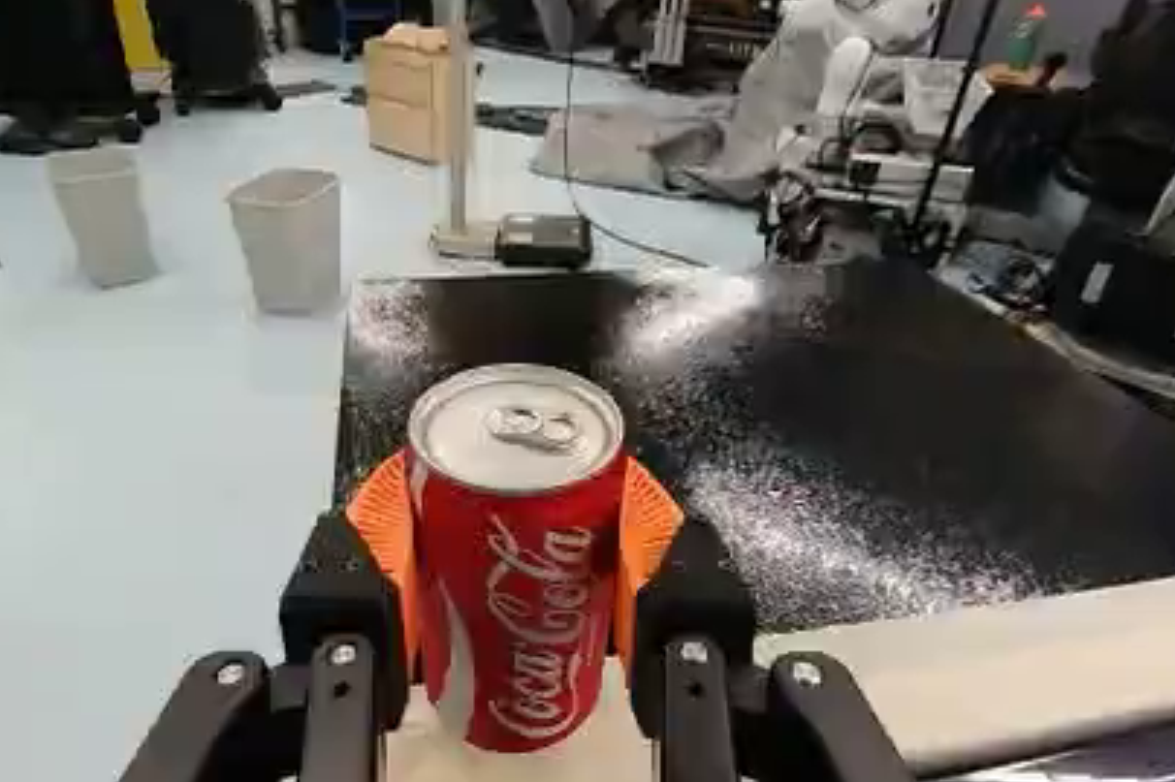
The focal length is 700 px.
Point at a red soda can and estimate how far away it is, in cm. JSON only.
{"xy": [522, 603], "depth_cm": 18.5}
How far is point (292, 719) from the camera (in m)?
0.122
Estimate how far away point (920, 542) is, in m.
0.314
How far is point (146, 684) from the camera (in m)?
1.077
